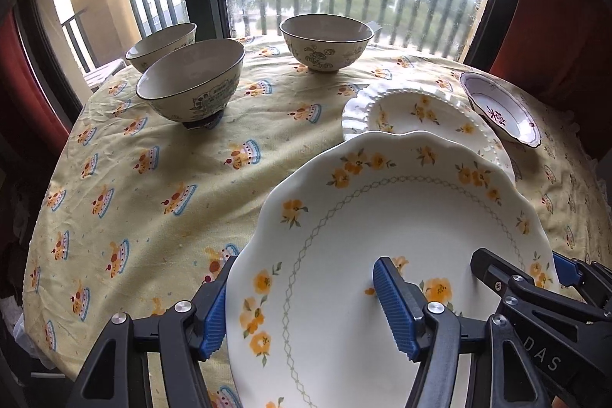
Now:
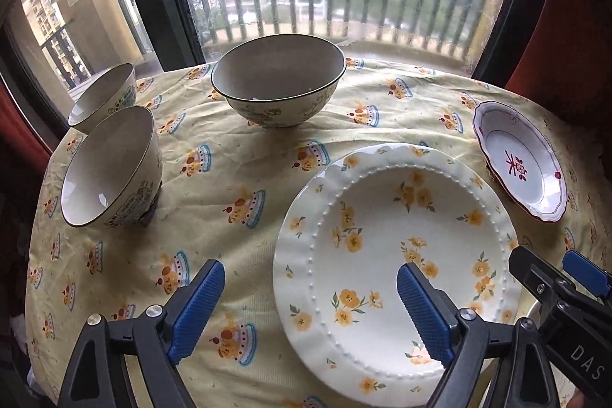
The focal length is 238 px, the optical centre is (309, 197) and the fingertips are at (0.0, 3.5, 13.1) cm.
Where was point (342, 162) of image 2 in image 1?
[376, 85]
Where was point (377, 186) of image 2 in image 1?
[399, 102]
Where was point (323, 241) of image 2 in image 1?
[371, 122]
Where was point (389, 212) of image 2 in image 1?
[408, 122]
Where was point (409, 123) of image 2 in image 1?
[414, 81]
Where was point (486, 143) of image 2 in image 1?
[471, 97]
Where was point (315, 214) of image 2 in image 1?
[364, 105]
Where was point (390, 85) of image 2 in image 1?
[397, 59]
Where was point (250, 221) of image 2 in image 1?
[312, 119]
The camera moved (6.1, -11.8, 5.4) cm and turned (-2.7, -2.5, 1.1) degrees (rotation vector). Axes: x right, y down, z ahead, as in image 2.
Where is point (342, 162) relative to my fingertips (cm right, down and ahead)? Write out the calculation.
Same point in image 1: (376, 85)
Lens distortion: too large to triangulate
Estimated depth ≈ 18.6 cm
Right of the camera = (x − centre x) × depth / focal length = (342 − 309) × 18.6 / 238 = 2.6 cm
Down from the camera = (y − centre y) × depth / focal length = (162 − 197) × 18.6 / 238 = -2.7 cm
Offset = (right, down, depth) − fingertips = (2.6, -2.7, 18.6) − (0.0, 3.5, 13.1) = (2.6, -6.2, 5.5) cm
Would closing now pinch that exact spot? no
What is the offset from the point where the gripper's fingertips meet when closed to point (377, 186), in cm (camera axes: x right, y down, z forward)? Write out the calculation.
Same point in image 1: (399, 102)
Lens distortion: too large to triangulate
Estimated depth ≈ 18.8 cm
Right of the camera = (x − centre x) × depth / focal length = (377 − 309) × 18.8 / 238 = 5.4 cm
Down from the camera = (y − centre y) × depth / focal length = (186 − 197) × 18.8 / 238 = -0.9 cm
Offset = (right, down, depth) − fingertips = (5.4, -0.9, 18.8) − (0.0, 3.5, 13.1) = (5.4, -4.4, 5.7) cm
Would closing now pinch that exact spot? no
